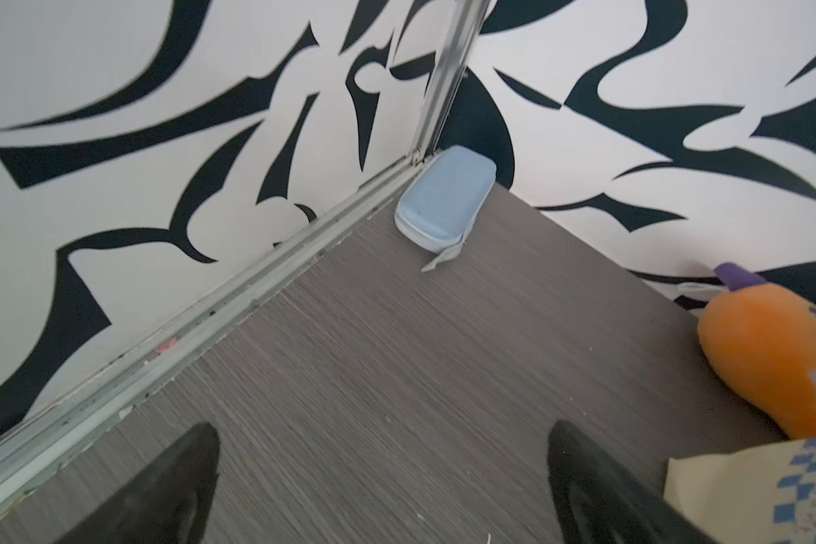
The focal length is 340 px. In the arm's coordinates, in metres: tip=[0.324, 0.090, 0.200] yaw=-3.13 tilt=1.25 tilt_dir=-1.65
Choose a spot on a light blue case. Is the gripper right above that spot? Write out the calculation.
Light blue case: pixel (439, 204)
Going straight down, the gripper lands at: (307, 533)
Gap right in the image ~ 0.108 m
Gap up in the image ~ 0.279 m
Image right, in the arm's axes = (cos(yaw), sin(yaw)) = (cos(-3.13), sin(-3.13)) = (-1.000, -0.012)
Image up, in the arm's axes = (-sin(yaw), cos(yaw)) = (0.012, -1.000)
Move = gap right * image right + gap up * image up = 0.108 * (-1.000, -0.012) + 0.279 * (0.012, -1.000) = (-0.105, -0.280) m
New position = tip + move = (0.324, 0.090) + (-0.105, -0.280) = (0.219, -0.190) m
Distance to move = sqrt((-0.105)**2 + (-0.280)**2) = 0.299 m
Lined up (within 0.02 m)? 0.299 >= 0.02, so no
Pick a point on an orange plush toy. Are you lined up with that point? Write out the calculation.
Orange plush toy: pixel (777, 348)
Going straight down, the gripper lands at: (307, 533)
Gap right in the image ~ 0.399 m
Gap up in the image ~ 0.123 m
Image right, in the arm's axes = (cos(yaw), sin(yaw)) = (cos(-3.13), sin(-3.13)) = (-1.000, -0.012)
Image up, in the arm's axes = (-sin(yaw), cos(yaw)) = (0.012, -1.000)
Move = gap right * image right + gap up * image up = 0.399 * (-1.000, -0.012) + 0.123 * (0.012, -1.000) = (-0.398, -0.128) m
New position = tip + move = (0.324, 0.090) + (-0.398, -0.128) = (-0.074, -0.038) m
Distance to move = sqrt((-0.398)**2 + (-0.128)**2) = 0.418 m
Lined up (within 0.02 m)? 0.418 >= 0.02, so no
